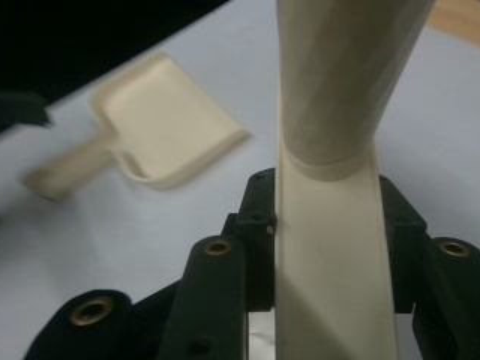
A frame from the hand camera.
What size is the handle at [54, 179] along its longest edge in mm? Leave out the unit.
71
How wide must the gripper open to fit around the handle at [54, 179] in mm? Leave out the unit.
31
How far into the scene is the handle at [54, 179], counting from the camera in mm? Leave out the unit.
285
